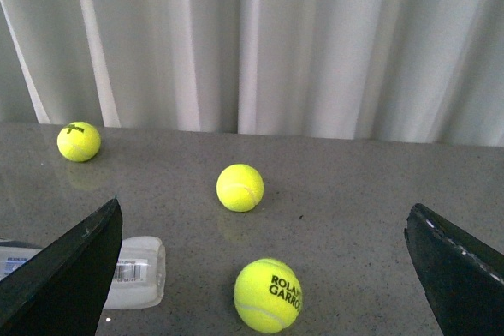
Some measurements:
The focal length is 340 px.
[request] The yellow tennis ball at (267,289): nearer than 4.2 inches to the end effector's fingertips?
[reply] No
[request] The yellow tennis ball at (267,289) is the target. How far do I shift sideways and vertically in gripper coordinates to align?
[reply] Right: 1.0 inches and down: 8.5 inches
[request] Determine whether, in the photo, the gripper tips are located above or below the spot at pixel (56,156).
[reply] Below
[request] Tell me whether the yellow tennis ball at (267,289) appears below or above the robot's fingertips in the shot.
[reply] Below
